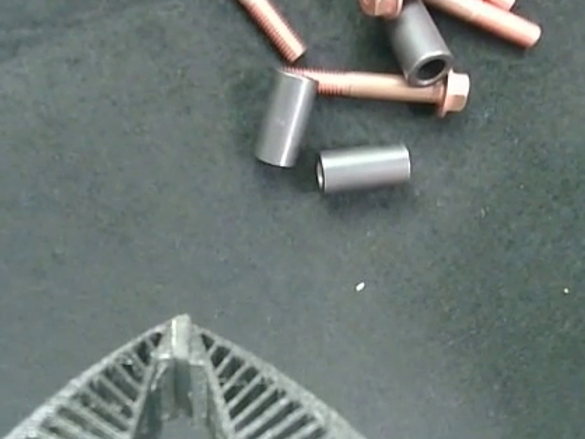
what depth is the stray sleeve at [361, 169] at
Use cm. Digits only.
24.7
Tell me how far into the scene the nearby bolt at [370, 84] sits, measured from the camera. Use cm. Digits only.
25.0
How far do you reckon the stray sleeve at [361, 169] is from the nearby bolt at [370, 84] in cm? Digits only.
3.3
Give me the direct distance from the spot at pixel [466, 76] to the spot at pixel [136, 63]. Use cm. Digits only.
12.5
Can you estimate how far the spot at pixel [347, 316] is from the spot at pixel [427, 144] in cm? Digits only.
7.4
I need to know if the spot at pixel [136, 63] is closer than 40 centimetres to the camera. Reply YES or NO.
YES
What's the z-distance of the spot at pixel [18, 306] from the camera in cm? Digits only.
23.2
